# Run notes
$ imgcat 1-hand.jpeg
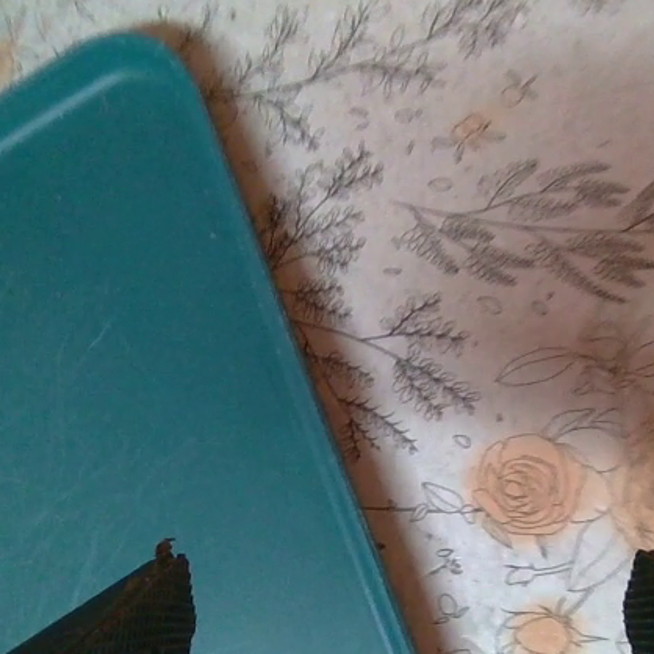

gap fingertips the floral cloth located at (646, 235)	10.8cm.
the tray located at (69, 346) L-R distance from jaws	10.6cm to the left.
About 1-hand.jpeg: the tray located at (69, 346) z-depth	19.1cm.
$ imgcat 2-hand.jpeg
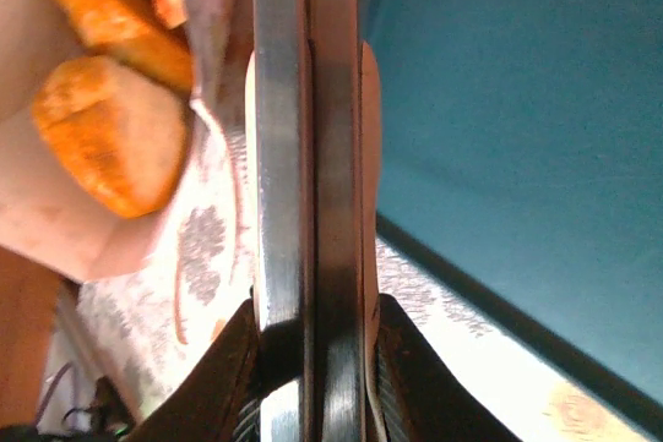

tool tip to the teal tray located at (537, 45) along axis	15.3cm.
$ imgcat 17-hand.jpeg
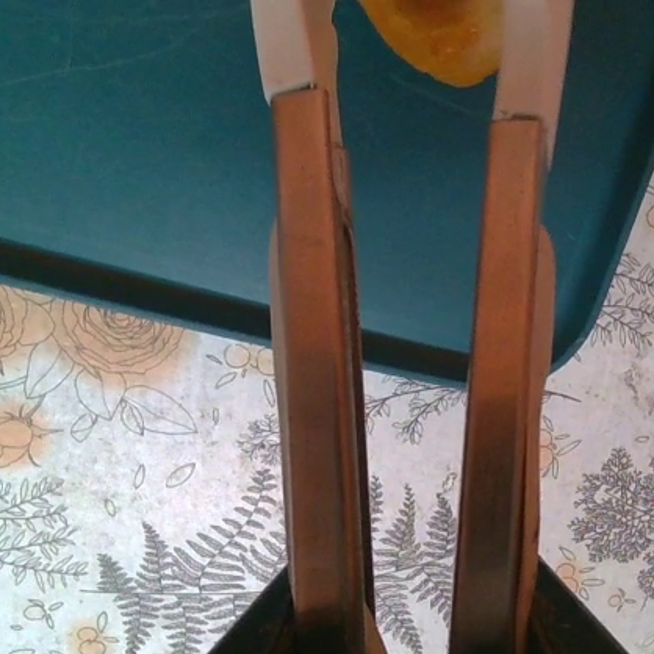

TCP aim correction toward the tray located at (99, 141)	8.6cm to the left; 5.5cm up.
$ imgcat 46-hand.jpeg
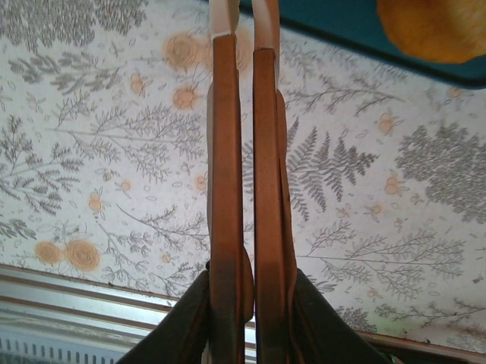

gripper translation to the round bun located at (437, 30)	12.0cm to the right; 7.5cm up; 14.0cm forward.
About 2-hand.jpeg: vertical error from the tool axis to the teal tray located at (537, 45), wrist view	1.9cm up.
